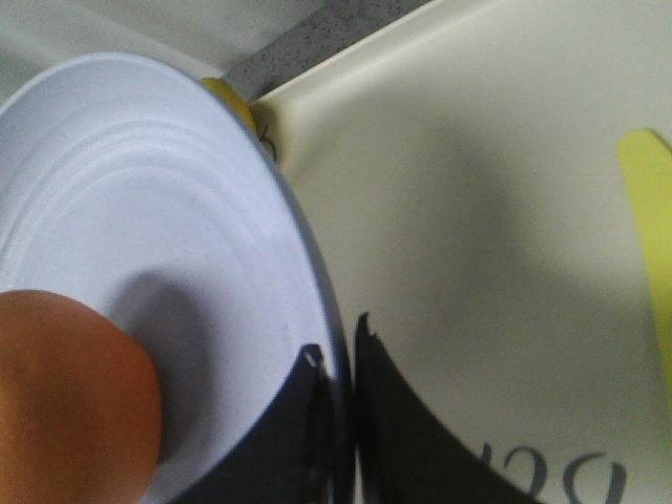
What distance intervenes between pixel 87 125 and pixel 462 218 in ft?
0.471

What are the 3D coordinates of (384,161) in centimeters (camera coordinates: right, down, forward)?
(2.5, -3.7, 24.5)

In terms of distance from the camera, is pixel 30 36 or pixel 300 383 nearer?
pixel 300 383

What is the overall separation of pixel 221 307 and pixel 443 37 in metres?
0.163

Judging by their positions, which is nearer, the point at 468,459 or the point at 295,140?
the point at 468,459

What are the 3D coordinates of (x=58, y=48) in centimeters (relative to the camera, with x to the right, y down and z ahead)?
(-21.7, -15.1, 41.2)

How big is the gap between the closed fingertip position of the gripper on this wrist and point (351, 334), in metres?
0.116

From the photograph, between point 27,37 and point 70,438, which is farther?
point 27,37

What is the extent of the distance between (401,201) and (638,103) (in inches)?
3.79

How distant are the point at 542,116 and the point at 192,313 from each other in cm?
14.2

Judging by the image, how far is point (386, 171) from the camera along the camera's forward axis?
0.794ft

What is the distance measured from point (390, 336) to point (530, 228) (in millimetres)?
72

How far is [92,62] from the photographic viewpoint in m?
0.161

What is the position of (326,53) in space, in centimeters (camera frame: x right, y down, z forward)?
(-0.4, -11.2, 31.1)

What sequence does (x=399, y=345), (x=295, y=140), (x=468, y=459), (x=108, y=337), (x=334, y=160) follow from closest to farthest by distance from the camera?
1. (x=468, y=459)
2. (x=108, y=337)
3. (x=399, y=345)
4. (x=334, y=160)
5. (x=295, y=140)

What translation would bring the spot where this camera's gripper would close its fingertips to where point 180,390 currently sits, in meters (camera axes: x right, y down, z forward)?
(-0.051, 0.015, 0.046)

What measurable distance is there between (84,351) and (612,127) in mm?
175

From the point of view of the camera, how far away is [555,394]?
0.162m

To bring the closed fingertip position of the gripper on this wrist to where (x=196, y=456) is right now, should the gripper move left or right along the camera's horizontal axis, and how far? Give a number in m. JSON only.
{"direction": "left", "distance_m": 0.043}

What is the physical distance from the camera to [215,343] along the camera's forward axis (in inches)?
6.12

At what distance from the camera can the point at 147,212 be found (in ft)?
0.589

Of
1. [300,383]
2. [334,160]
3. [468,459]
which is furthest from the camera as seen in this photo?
[334,160]

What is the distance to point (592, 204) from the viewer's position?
0.555ft

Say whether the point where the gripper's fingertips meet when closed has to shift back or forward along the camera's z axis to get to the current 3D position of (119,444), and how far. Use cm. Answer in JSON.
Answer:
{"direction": "forward", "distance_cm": 2.3}

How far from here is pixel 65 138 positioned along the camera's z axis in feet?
0.630

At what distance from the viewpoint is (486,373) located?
7.09 inches

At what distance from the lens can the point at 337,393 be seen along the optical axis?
9.4 centimetres
